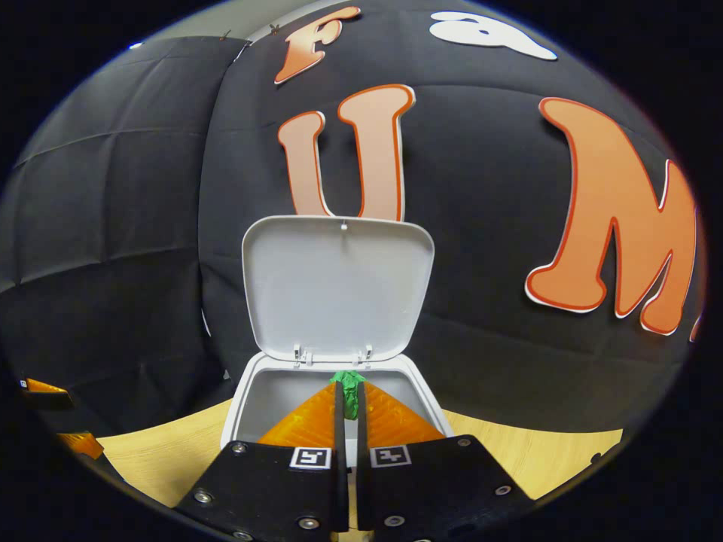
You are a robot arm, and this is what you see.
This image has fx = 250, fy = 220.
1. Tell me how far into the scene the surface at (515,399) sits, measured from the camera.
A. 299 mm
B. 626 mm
A. 299 mm
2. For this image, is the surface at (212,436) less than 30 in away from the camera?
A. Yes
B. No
A. Yes
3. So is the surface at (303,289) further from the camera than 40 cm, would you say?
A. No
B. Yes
A. No
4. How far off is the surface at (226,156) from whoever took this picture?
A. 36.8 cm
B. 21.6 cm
A. 36.8 cm
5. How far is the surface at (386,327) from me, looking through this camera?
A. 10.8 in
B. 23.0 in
A. 10.8 in
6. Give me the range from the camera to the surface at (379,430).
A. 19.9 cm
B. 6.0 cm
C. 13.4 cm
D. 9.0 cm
D. 9.0 cm
